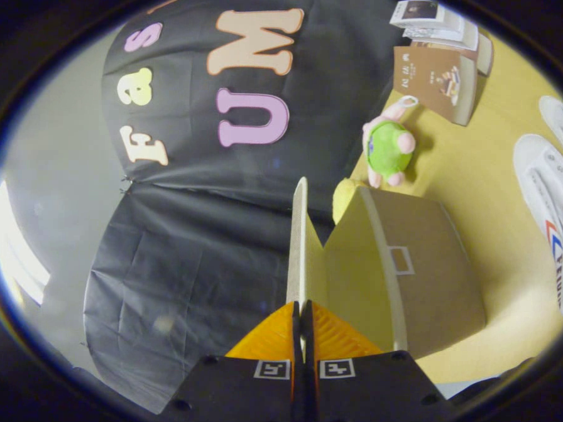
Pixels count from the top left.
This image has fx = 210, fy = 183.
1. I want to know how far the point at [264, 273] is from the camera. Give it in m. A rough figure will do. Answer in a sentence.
Relative to the camera, the point at [264, 273] sits at a depth of 0.84 metres.
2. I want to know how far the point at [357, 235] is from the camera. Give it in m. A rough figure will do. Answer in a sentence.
Relative to the camera, the point at [357, 235] sits at a depth of 0.37 metres.
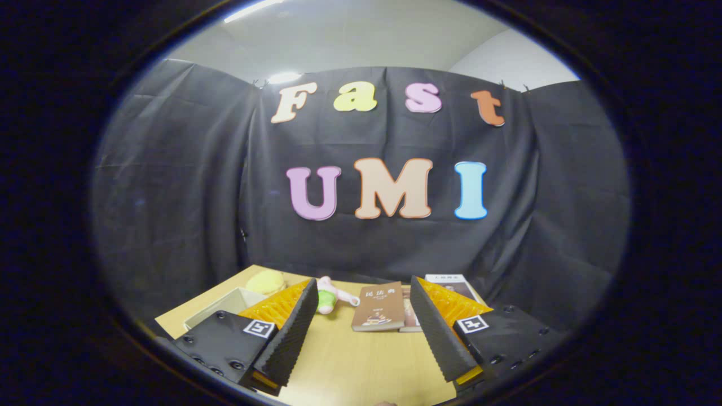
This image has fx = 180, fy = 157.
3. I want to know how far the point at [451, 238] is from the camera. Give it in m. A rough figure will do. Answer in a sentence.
Relative to the camera, the point at [451, 238] sits at a depth of 0.81 metres.
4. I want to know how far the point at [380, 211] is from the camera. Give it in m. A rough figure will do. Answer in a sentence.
Relative to the camera, the point at [380, 211] sits at a depth of 0.88 metres.
